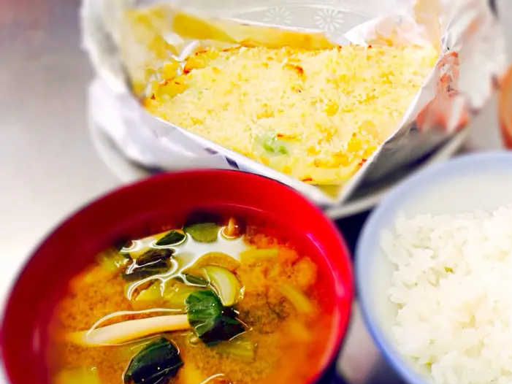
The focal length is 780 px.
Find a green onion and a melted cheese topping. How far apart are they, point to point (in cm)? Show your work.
Green onion: pixel (223, 284), depth ≈ 28.4 cm
Melted cheese topping: pixel (295, 102), depth ≈ 36.8 cm
Offset across the image ≈ 8.5 cm
Depth offset = 36.8 - 28.4 = 8.4 cm
Distance = √(offset across the image² + depth offset²) = √(8.5² + 8.4²) = 12.0 cm
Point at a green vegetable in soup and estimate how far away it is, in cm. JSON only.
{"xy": [153, 366], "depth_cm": 26.3}
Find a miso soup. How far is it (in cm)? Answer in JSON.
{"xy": [188, 335], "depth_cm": 27.3}
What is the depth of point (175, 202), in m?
0.283
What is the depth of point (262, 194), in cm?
28.1
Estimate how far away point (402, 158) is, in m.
0.330
